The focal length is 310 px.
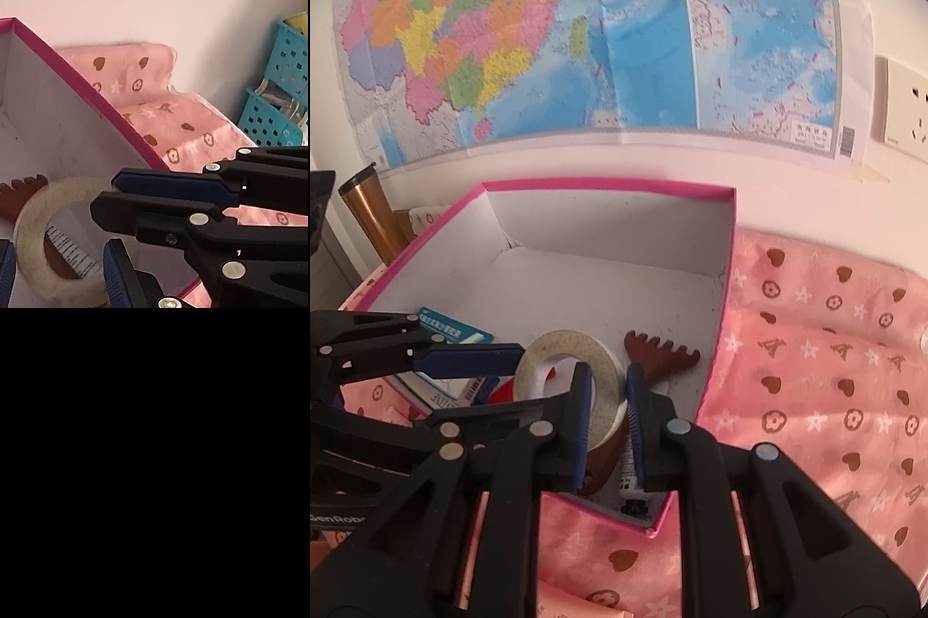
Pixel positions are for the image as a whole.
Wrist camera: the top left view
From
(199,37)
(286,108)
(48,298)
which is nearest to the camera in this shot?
(48,298)

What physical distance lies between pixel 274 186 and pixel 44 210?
107 mm

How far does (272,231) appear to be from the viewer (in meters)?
0.097

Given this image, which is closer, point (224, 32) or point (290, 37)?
point (224, 32)

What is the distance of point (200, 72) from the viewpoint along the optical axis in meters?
0.614

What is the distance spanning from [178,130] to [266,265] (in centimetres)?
32.3

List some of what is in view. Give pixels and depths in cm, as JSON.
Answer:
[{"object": "white tape roll", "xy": [32, 218], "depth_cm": 12.2}, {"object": "pink patterned cloth", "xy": [184, 123], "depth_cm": 42.0}]

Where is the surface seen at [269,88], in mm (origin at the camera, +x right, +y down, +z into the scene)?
(341, -183, 831)

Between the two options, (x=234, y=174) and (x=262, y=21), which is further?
(x=262, y=21)

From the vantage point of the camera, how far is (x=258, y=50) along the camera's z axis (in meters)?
0.752

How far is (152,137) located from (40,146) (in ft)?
0.494

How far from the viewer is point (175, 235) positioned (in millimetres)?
107

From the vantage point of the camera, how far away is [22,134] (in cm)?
26.8

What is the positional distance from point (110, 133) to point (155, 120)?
0.686 ft

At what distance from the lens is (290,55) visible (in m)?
0.738

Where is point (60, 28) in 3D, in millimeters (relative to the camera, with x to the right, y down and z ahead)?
(-99, -144, 317)

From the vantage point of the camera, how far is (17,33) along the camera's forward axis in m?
0.222

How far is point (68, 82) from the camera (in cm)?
20.2
